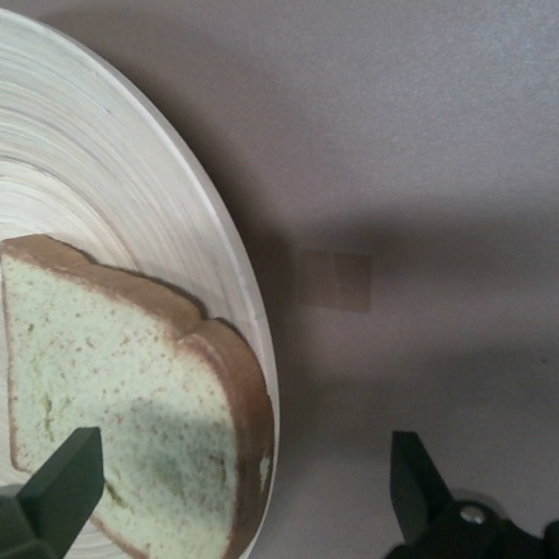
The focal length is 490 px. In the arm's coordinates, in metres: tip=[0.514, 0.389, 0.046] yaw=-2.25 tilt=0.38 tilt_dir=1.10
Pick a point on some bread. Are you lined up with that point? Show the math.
Bread: at (118, 355)
Where the gripper would land: (251, 443)
Error right in the image ≈ -0.054 m
Error up in the image ≈ 0.024 m
Image right, in the arm's axes = (cos(yaw), sin(yaw)) = (cos(-2.25), sin(-2.25)) = (-0.628, -0.778)
Image up, in the arm's axes = (-sin(yaw), cos(yaw)) = (0.778, -0.628)
Move = error right · image right + error up · image up = -0.054 · (-0.628, -0.778) + 0.024 · (0.778, -0.628) = (0.053, 0.027) m
New position = tip + move = (0.514, 0.389) + (0.053, 0.027) = (0.567, 0.416) m
Distance to move = √(0.053² + 0.027²) = 0.059 m
Lined up (within 0.02 m)? 0.059 ≥ 0.02, so no
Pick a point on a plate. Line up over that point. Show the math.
Plate: at (10, 132)
Where the gripper would land: (251, 443)
Error right in the image ≈ -0.122 m
Error up in the image ≈ 0.108 m
Image right, in the arm's axes = (cos(yaw), sin(yaw)) = (cos(-2.25), sin(-2.25)) = (-0.628, -0.778)
Image up, in the arm's axes = (-sin(yaw), cos(yaw)) = (0.778, -0.628)
Move = error right · image right + error up · image up = -0.122 · (-0.628, -0.778) + 0.108 · (0.778, -0.628) = (0.161, 0.027) m
New position = tip + move = (0.514, 0.389) + (0.161, 0.027) = (0.675, 0.416) m
Distance to move = √(0.161² + 0.027²) = 0.163 m
Lined up to begin with (within 0.02 m)? 0.163 ≥ 0.02, so no
